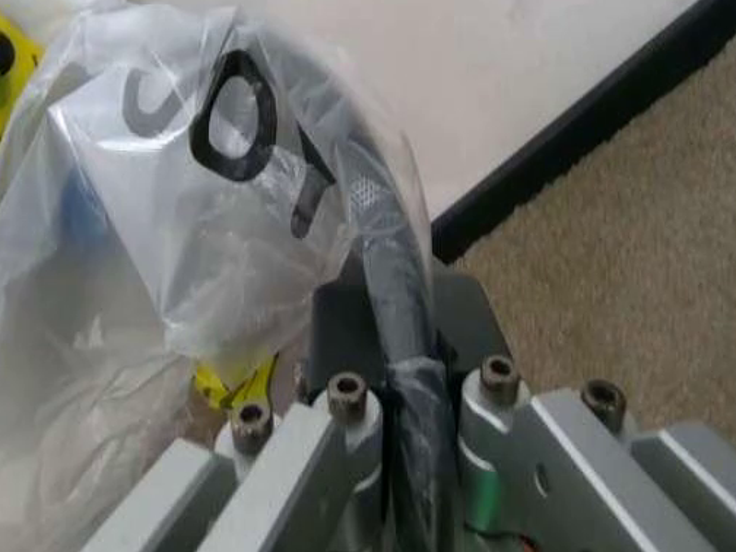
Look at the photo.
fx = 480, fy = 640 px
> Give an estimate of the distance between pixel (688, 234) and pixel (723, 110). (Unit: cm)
About 10.0cm.
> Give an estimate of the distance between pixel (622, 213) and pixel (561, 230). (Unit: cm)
About 5.2cm.
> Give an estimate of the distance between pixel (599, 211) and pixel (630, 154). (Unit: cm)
About 5.2cm.
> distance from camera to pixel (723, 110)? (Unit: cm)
About 43.8cm.
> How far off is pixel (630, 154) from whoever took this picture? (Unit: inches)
About 18.2in.
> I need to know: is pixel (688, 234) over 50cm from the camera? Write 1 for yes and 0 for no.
0
